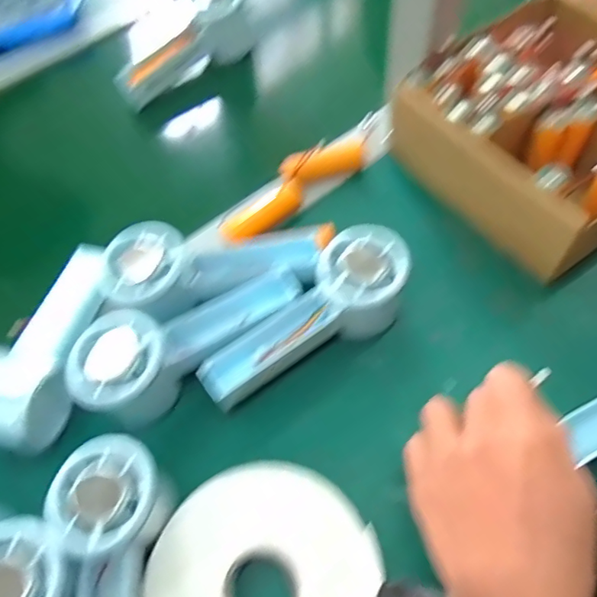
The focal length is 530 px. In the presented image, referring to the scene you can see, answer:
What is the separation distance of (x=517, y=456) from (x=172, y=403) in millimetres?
227

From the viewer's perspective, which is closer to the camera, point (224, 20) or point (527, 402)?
point (527, 402)

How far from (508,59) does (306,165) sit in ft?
0.579

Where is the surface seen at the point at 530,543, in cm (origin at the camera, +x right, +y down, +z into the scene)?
(10.0, 10.6, 22.7)

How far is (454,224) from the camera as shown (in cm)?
43.0

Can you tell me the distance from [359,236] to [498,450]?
0.167 m

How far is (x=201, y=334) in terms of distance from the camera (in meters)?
0.365

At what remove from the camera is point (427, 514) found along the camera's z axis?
0.264 meters

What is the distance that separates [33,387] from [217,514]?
0.140 m

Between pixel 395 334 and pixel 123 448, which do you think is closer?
pixel 123 448

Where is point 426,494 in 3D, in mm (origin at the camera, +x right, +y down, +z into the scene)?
(66, 100, 270)

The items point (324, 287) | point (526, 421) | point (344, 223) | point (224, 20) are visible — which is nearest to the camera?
point (526, 421)

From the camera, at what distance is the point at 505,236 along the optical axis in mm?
402

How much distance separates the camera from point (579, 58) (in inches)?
15.84

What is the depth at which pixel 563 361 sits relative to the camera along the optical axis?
390 mm

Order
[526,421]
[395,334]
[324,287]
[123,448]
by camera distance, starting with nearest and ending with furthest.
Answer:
[526,421], [123,448], [324,287], [395,334]

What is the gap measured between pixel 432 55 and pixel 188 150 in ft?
2.485

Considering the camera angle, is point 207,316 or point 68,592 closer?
point 68,592

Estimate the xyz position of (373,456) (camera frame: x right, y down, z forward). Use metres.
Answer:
(0.054, 0.113, 0.378)

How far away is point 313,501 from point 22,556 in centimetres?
15.8

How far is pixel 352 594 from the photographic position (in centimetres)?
29.0

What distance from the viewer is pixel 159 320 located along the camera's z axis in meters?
0.375

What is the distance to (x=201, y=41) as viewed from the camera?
53.1 centimetres
